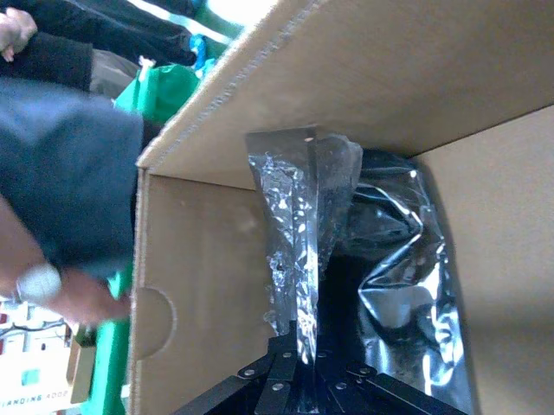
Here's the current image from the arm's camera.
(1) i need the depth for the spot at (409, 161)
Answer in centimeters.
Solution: 22.6 centimeters
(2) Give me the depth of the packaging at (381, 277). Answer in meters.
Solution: 0.224 meters
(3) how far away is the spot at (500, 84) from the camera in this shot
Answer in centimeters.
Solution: 15.5 centimeters
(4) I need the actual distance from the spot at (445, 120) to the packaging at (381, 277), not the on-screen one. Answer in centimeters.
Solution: 10.4 centimeters
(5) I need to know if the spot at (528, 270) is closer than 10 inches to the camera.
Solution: yes
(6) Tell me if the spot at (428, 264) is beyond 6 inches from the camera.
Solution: yes
